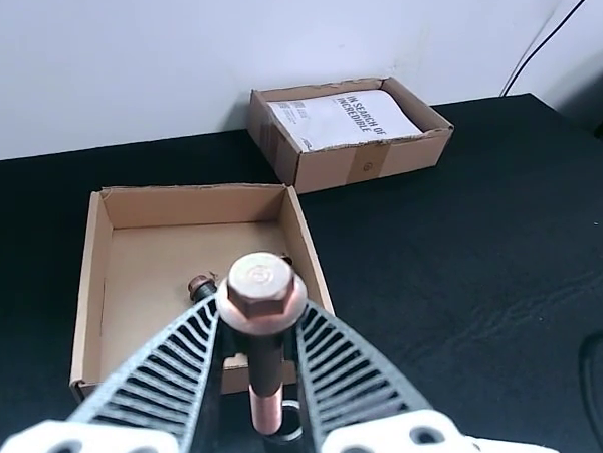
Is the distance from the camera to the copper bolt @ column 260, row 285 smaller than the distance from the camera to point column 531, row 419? yes
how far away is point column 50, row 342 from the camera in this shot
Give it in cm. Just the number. 28.5
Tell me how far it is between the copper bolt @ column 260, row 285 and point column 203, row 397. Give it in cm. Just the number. 2.9
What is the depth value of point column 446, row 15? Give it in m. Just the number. 0.554
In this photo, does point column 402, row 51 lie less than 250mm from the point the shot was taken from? no
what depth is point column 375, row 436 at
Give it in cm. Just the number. 7.4
